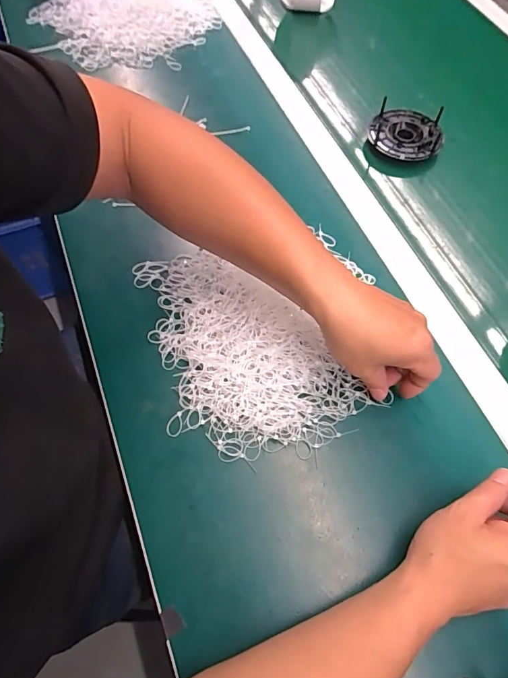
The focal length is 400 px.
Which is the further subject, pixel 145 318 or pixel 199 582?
pixel 145 318

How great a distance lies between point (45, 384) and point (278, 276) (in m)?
0.202

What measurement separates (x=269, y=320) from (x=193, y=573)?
0.240 m

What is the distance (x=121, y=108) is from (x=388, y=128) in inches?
16.09

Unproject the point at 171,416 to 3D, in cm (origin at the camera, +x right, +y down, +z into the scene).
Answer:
(-7.9, 8.1, 38.7)

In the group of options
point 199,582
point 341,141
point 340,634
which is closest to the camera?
point 340,634

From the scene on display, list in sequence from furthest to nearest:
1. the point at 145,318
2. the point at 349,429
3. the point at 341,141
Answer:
the point at 341,141 > the point at 145,318 > the point at 349,429

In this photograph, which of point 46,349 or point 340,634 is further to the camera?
point 46,349

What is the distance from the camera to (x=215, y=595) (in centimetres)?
30.1

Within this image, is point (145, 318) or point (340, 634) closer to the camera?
point (340, 634)

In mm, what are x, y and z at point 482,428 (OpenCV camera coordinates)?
(224, 92, 376)

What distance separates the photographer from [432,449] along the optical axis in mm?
367

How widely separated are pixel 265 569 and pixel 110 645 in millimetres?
563

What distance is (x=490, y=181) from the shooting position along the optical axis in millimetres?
561

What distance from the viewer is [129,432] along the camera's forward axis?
1.257 feet

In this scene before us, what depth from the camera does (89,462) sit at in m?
0.345

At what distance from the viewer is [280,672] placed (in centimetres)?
23.2

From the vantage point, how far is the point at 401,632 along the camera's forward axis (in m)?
0.239

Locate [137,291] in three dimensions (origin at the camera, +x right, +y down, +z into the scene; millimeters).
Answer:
(-130, -46, 472)

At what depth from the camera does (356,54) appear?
733 millimetres

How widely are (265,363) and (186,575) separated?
0.650 ft

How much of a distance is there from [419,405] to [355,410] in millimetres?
66

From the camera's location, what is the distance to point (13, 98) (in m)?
0.271
